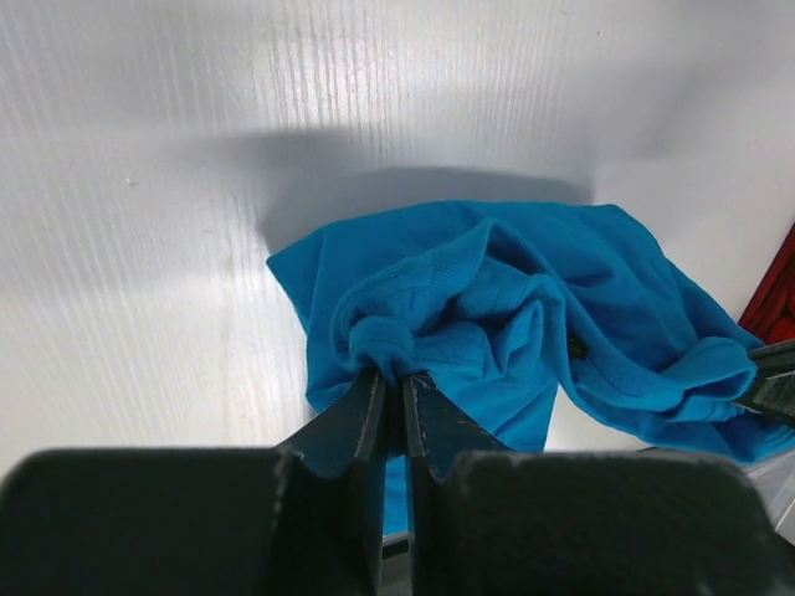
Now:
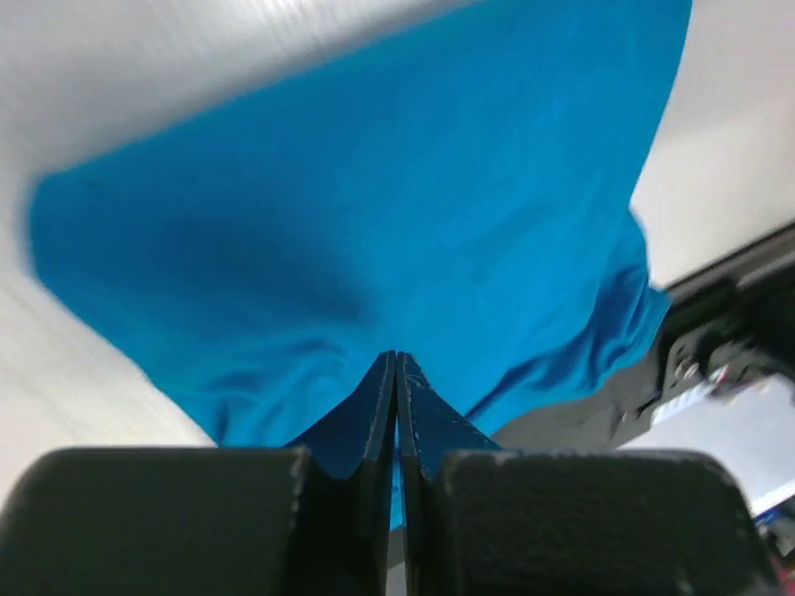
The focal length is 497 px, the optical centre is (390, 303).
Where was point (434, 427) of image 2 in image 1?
on the gripper
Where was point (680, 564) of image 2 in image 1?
on the gripper
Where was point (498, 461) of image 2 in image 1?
on the gripper
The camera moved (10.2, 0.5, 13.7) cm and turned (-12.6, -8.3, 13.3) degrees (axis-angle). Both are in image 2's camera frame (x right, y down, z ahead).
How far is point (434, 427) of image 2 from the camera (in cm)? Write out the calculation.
Same point in image 1: it moves with the camera, so can't triangulate
Depth ≈ 8.8 cm
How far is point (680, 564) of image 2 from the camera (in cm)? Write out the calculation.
Same point in image 1: it moves with the camera, so can't triangulate
Depth ≈ 3.0 cm
